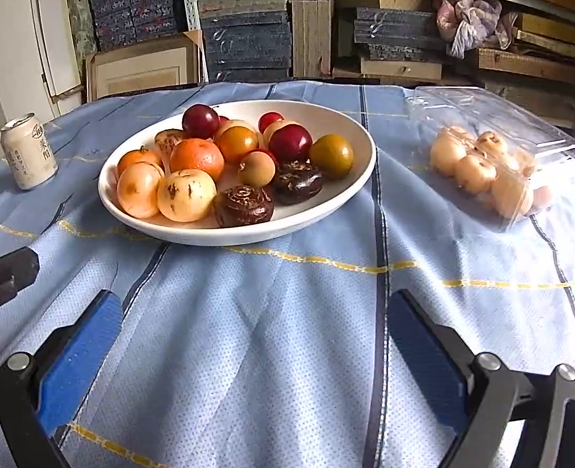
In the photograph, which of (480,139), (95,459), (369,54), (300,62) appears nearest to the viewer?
(95,459)

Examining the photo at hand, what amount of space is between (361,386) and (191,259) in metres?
0.15

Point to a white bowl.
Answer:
[356,171]

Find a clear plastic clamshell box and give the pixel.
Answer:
(495, 167)

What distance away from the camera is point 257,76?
131.4 cm

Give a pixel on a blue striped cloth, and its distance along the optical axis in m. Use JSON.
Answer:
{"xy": [258, 304], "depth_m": 0.198}

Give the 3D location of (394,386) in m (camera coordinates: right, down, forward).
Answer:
(0.057, 0.080, 0.149)

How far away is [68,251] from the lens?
0.23 metres

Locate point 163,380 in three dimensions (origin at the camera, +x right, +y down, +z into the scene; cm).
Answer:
(-6.6, 8.3, 15.7)

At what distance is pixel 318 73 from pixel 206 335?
1.34m

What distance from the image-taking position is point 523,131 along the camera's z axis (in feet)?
1.29

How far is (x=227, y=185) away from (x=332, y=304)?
0.509 ft

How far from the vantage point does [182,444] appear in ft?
0.42

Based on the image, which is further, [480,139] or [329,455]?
[480,139]

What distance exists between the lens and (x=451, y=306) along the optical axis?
0.18m

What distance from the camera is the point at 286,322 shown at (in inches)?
7.36

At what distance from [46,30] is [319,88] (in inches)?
56.16

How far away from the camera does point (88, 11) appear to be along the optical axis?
1.17 m

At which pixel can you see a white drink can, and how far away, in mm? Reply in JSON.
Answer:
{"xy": [28, 153], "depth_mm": 298}

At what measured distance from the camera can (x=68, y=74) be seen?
47.44 inches

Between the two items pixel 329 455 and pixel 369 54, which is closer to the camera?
pixel 329 455
